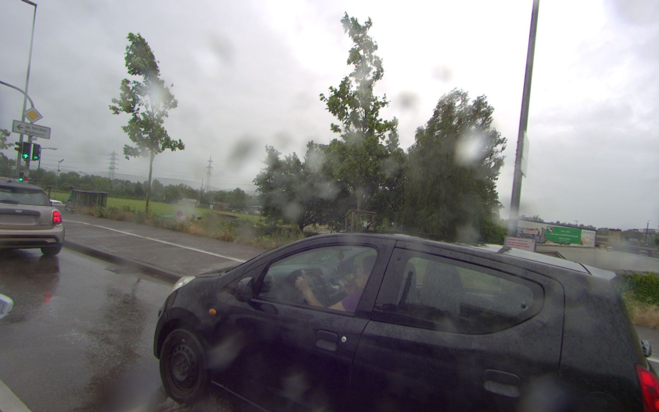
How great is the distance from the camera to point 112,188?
65.2 ft

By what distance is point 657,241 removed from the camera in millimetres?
73274

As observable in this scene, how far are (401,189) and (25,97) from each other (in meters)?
32.1

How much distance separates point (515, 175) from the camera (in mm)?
7309

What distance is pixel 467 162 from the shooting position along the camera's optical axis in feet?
122

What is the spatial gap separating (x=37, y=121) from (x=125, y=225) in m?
10.1

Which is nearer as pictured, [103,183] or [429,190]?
[103,183]

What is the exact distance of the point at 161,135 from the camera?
1549 centimetres

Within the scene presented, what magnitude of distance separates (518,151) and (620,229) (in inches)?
2308

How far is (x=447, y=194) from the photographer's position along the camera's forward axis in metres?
34.1

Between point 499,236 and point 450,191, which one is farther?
point 499,236

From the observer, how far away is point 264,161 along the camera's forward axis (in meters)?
44.0

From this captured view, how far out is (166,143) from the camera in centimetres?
1614

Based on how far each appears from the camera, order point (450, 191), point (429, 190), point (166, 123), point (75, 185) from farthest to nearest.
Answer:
point (450, 191)
point (429, 190)
point (75, 185)
point (166, 123)

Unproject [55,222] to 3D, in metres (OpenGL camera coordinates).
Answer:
(-5.37, -0.15, -6.59)

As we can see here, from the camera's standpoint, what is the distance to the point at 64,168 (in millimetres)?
18589

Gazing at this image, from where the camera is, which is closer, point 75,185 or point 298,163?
point 75,185

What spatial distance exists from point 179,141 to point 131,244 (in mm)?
8399

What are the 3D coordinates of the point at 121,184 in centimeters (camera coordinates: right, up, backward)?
(-1247, 174, -2015)

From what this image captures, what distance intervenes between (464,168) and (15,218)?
99.1 feet

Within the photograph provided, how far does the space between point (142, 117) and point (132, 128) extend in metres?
1.06

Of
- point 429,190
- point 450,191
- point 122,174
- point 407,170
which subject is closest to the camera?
point 122,174

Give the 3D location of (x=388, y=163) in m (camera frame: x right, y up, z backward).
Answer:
(1.62, 1.40, -9.57)
